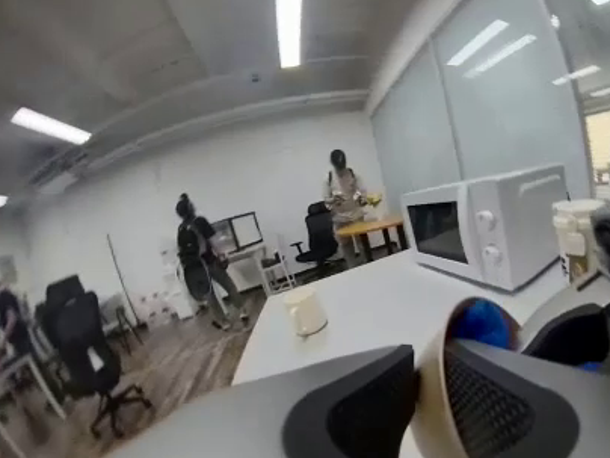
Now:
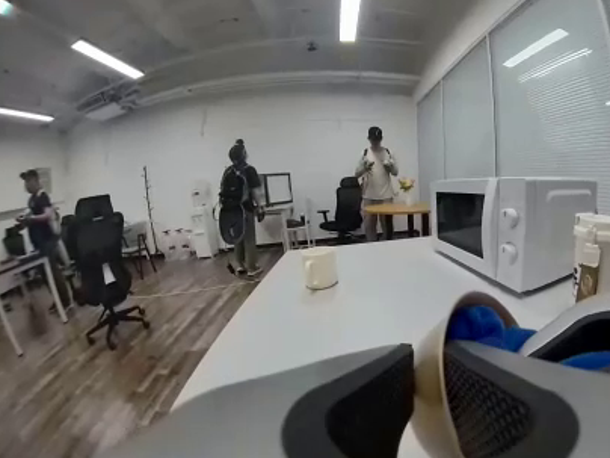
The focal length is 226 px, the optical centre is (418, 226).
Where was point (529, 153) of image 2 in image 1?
[488, 146]
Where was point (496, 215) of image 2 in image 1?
[472, 220]
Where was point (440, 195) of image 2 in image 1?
[411, 208]
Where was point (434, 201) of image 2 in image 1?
[406, 213]
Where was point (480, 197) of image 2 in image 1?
[453, 204]
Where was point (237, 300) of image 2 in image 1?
[231, 355]
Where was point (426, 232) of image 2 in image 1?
[404, 243]
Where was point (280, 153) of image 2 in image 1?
[240, 193]
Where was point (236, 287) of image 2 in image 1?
[225, 343]
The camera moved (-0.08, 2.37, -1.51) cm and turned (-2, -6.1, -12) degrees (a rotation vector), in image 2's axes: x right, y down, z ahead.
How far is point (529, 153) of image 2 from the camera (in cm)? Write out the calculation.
Same point in image 1: (488, 146)
Lens distortion: too large to triangulate
Estimated depth ~ 152.1 cm
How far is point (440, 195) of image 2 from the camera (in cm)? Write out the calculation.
Same point in image 1: (411, 208)
Lens distortion: small
With the camera's turn undone = (411, 208) rotated by (2, 6.1, 12) degrees = (440, 201)
Disparity in y = 201 - 195 = 6 px, too small to triangulate
Estimated depth ~ 72.7 cm
